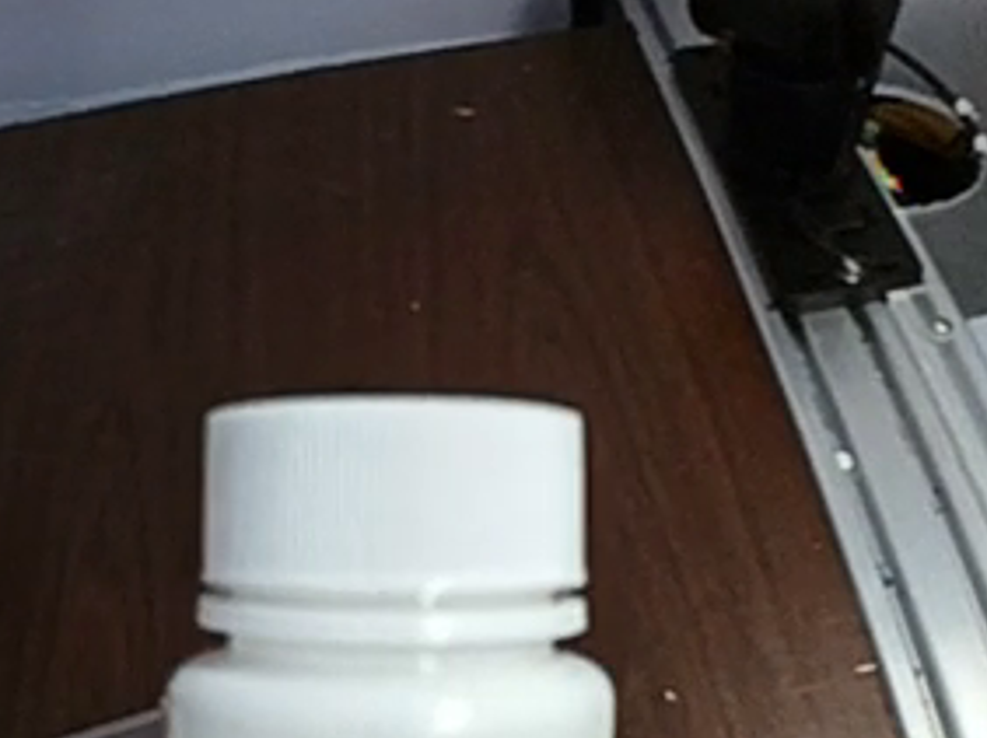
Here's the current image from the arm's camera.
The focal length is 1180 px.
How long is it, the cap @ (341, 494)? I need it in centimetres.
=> 2.6 cm
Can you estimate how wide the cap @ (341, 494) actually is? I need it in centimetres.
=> 1.3 cm
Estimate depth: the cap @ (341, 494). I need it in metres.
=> 0.076 m
